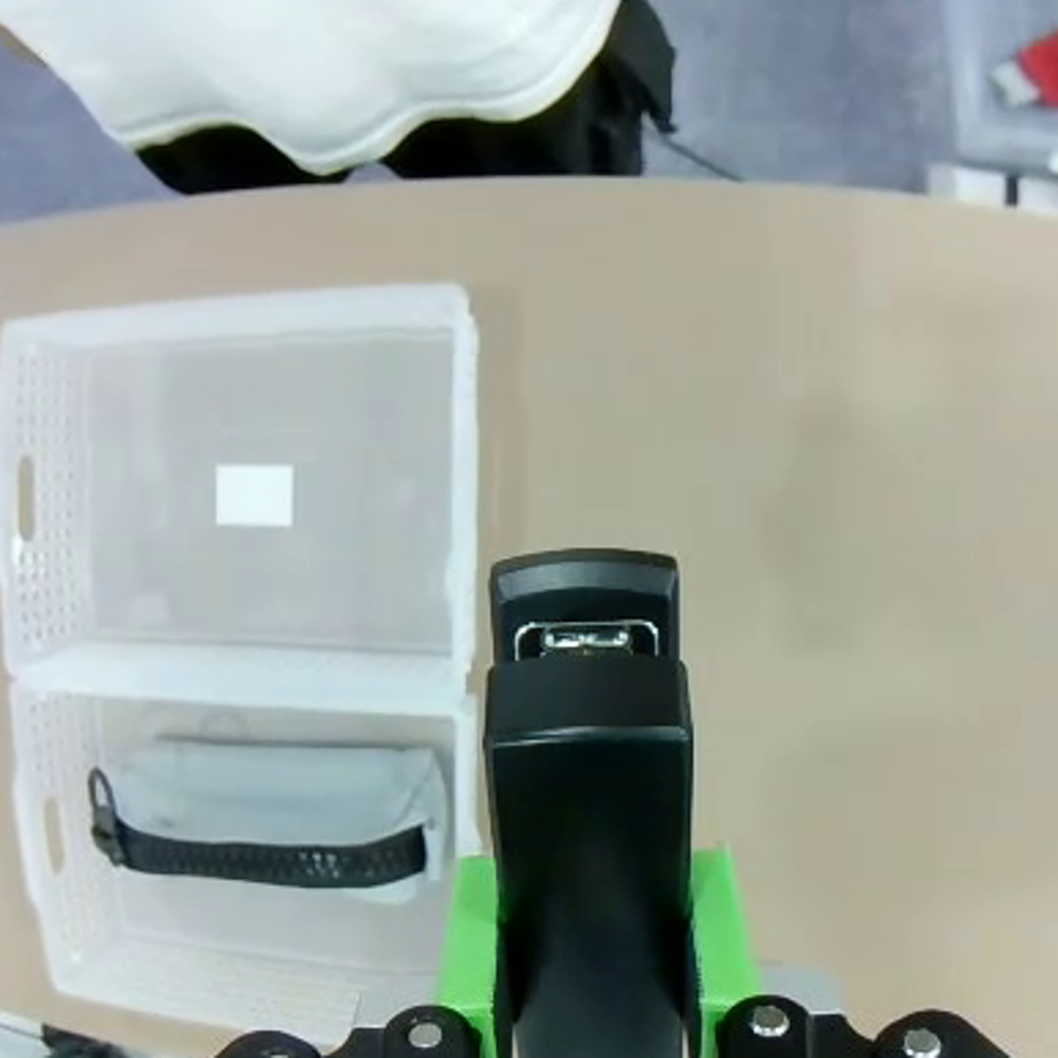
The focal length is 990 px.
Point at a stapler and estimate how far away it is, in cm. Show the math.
Location: (585, 864)
Endpoints: (497, 867), (692, 862)
Size in pixels = √((692 - 497)² + (867 - 862)²) = 195 px
Real size ≈ 2.5 cm
Depth = focal length · real size / size in pixels = 990 · 2.5 / 195 = 12.7 cm
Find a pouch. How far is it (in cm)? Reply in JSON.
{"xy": [267, 812], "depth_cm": 56.9}
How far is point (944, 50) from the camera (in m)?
1.253
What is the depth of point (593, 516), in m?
0.552
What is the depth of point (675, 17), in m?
1.288
